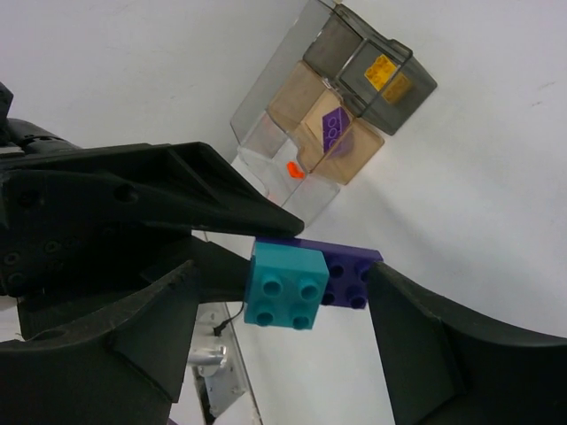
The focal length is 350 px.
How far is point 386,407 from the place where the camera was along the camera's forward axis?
332 mm

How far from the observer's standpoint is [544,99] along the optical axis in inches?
11.63

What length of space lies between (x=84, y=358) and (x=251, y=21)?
0.630m

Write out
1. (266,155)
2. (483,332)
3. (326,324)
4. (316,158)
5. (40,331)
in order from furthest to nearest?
(266,155) → (316,158) → (326,324) → (40,331) → (483,332)

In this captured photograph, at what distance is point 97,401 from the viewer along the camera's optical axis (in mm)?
68

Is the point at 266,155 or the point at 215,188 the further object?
the point at 266,155

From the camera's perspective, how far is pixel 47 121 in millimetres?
583

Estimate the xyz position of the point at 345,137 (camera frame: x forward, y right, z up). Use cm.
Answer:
(37.7, 6.2, 8.4)

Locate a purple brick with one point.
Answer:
(334, 129)

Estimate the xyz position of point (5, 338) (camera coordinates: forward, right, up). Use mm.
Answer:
(378, -310, -136)

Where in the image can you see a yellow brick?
(387, 75)

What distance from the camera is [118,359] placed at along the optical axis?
0.076m

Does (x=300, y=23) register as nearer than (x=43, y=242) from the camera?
No

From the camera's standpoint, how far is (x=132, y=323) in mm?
83

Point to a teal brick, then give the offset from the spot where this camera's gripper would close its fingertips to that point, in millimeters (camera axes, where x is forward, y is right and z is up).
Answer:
(282, 288), offset (-4, 0, -7)

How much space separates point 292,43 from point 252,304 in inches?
17.52

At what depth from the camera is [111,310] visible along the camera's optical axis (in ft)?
0.301

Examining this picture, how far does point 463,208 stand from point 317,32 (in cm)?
30.0

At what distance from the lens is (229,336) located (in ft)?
1.726

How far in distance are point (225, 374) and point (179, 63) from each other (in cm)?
50.7
